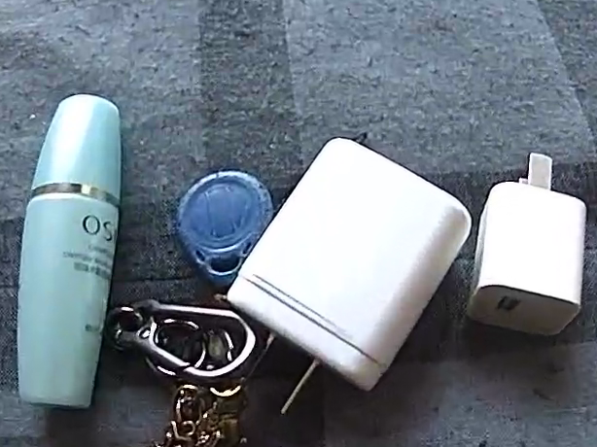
### Camera's view: is rightward or leftward the way to push the blue round tag located at (225, 217) so it ends up touching the white square charger block located at (349, 260)? Return JSON.
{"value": "rightward"}

### If the pale green bottle located at (72, 251) were nudged slightly to the left from the camera's view, would the pale green bottle located at (72, 251) and the blue round tag located at (225, 217) end up closer together or further apart? Return JSON.
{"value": "further apart"}

### If the pale green bottle located at (72, 251) were shoved to the left across the picture, would it head toward the middle or the edge? Return JSON.
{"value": "the edge"}

